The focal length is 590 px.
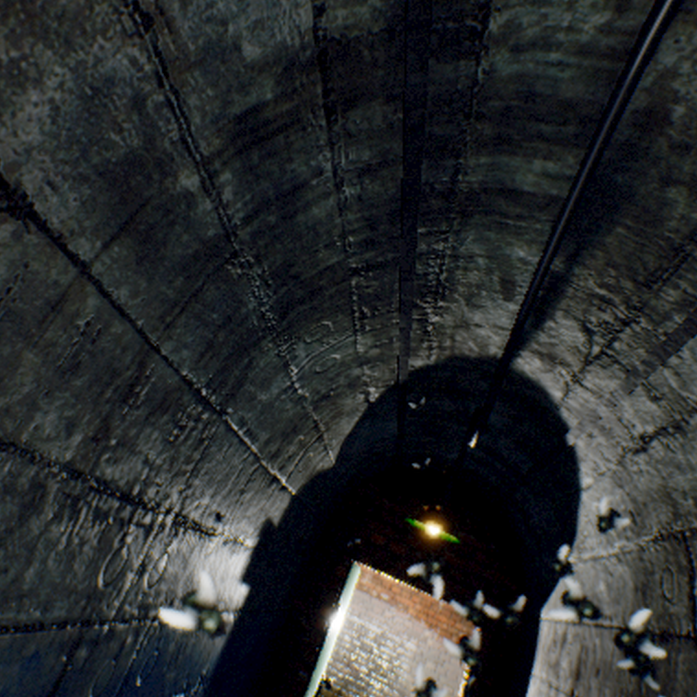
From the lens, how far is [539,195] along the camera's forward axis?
164 centimetres

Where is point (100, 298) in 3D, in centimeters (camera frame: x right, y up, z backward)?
(-50, 10, -115)

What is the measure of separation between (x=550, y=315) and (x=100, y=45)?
1.78m

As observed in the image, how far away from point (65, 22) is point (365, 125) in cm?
73

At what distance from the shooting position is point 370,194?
1.61m

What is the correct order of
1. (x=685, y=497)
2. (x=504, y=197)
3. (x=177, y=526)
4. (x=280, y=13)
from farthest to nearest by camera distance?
(x=685, y=497) → (x=177, y=526) → (x=504, y=197) → (x=280, y=13)

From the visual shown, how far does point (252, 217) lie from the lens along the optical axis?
4.72 ft

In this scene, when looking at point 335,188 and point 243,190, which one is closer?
point 243,190

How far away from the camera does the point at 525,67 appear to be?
1.26 meters

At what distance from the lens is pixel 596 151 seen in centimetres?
133

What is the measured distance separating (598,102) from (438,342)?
1486mm

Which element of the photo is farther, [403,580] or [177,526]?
[403,580]

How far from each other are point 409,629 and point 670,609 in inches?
297

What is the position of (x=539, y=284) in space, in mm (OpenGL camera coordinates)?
(599, 212, -1892)

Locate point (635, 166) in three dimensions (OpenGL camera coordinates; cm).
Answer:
(68, 44, -142)

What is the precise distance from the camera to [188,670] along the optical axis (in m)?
2.69

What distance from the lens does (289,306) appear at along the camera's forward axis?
75.7 inches

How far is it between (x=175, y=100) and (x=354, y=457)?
3472mm

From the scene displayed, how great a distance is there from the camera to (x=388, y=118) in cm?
136

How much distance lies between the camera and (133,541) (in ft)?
5.61

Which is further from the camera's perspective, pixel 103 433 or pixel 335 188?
pixel 335 188

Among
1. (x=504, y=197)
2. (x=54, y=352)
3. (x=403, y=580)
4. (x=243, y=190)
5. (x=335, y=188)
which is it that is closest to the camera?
(x=54, y=352)

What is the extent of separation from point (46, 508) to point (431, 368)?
6.73ft
